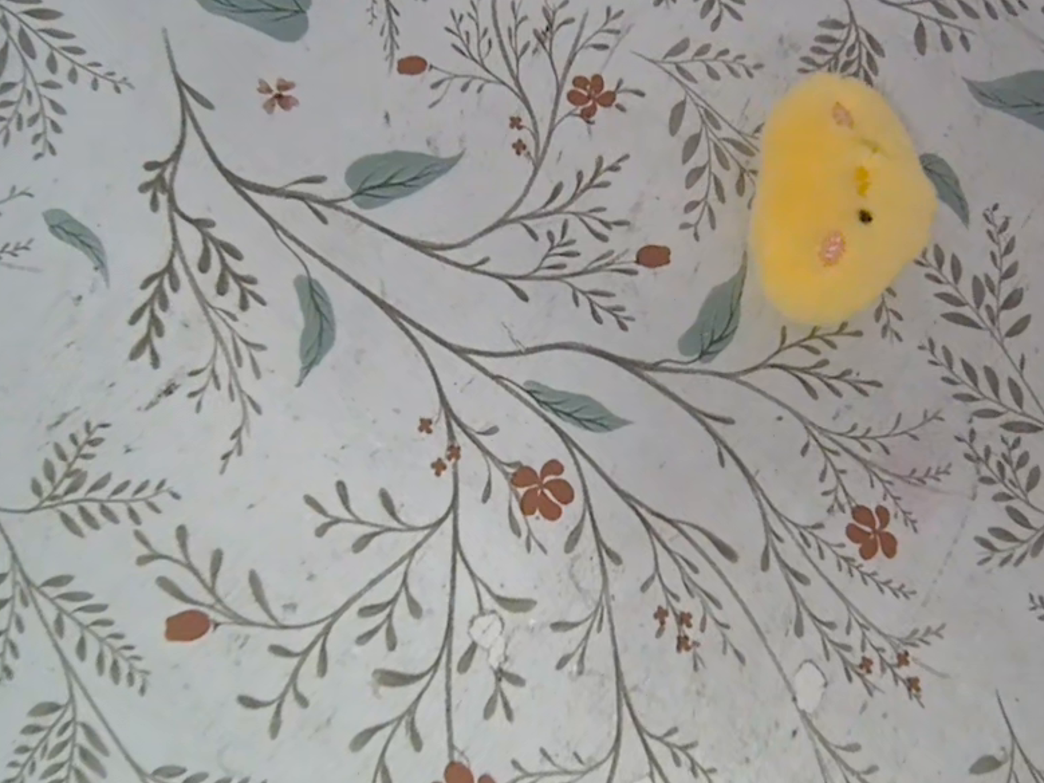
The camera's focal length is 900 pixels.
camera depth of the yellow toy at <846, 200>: 8.9 inches.
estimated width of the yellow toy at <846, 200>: 1.8 inches.
